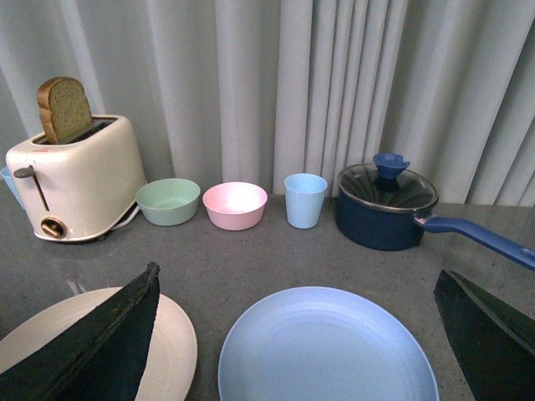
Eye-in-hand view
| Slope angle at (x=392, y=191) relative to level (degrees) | 2° |
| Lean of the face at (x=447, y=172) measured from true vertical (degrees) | 1° |
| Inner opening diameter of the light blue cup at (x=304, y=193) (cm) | 7.1 cm |
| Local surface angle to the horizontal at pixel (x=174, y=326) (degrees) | 33° |
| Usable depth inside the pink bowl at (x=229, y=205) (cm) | 3.8 cm |
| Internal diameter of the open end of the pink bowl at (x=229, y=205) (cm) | 10.8 cm |
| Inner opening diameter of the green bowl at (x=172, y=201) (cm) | 11.0 cm |
